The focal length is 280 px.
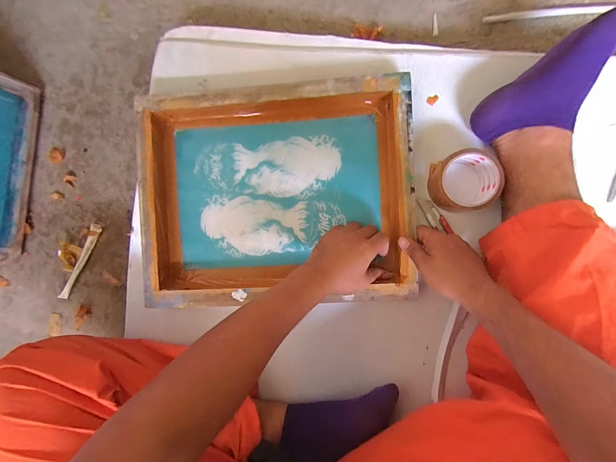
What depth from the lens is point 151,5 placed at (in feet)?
1.833

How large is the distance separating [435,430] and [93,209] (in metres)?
0.716

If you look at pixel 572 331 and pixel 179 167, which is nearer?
pixel 572 331

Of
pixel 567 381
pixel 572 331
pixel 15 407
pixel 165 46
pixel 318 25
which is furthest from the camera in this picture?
pixel 318 25

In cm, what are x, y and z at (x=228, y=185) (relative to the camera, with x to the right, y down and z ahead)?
(-14.0, -8.0, 48.6)

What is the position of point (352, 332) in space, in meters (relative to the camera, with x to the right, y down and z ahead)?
(0.081, 0.183, 0.496)

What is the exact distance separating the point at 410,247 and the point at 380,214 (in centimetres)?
8.1

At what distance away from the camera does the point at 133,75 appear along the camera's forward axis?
563mm

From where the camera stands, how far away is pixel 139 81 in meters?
0.565

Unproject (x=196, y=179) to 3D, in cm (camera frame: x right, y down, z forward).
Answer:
(-19.8, -9.2, 48.8)

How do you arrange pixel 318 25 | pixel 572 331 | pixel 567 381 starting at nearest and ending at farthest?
pixel 567 381
pixel 572 331
pixel 318 25

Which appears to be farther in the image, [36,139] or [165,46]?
[36,139]

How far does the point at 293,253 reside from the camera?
1.582ft

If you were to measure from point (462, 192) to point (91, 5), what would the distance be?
2.671 feet

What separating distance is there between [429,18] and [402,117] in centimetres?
25.8

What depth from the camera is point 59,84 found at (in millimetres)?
578

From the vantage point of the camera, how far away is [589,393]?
0.248 meters

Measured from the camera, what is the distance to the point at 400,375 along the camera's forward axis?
1.545 ft

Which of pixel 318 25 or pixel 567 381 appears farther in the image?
pixel 318 25

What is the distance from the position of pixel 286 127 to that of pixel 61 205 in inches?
20.12

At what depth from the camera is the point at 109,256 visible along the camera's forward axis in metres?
0.573

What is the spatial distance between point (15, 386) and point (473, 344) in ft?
2.048

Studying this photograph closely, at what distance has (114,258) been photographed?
576mm
